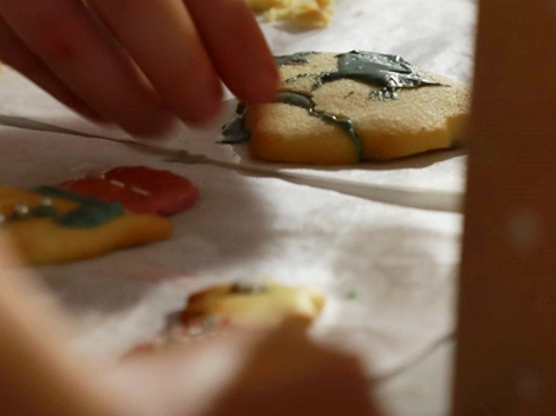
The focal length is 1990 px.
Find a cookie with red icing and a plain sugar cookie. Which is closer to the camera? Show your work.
Cookie with red icing: at (67, 224), depth ≈ 52.8 cm
Plain sugar cookie: at (351, 111), depth ≈ 58.6 cm
Comparison: 52.8 < 58.6
Closer to the camera: cookie with red icing
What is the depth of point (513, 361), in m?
0.43
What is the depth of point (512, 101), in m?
0.42
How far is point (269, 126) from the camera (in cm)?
58.2
